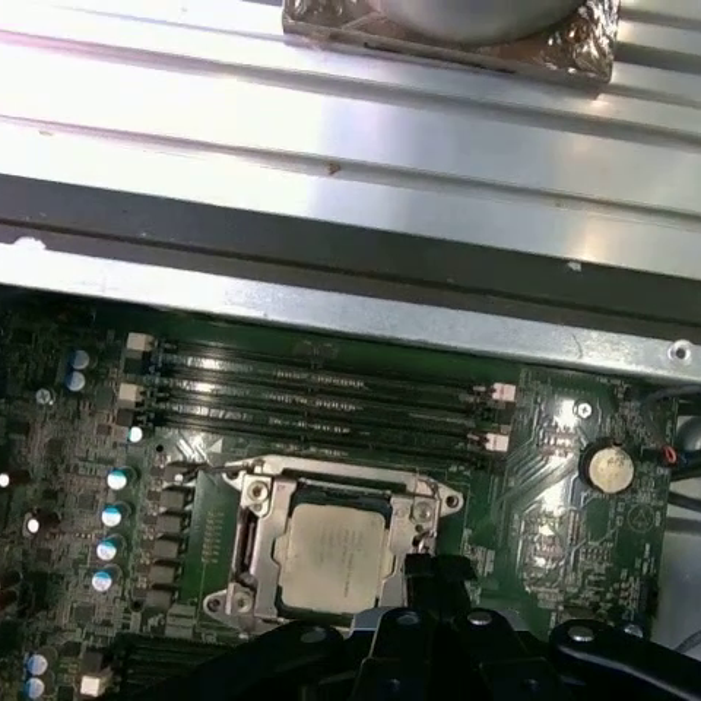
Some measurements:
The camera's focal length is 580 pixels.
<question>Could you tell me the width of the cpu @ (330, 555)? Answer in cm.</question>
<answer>4.6 cm</answer>
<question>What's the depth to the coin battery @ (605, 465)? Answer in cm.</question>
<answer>25.3 cm</answer>
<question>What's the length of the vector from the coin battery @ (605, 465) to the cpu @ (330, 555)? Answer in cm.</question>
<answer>12.5 cm</answer>
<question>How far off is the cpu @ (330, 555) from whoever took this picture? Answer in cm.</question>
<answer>24.2 cm</answer>
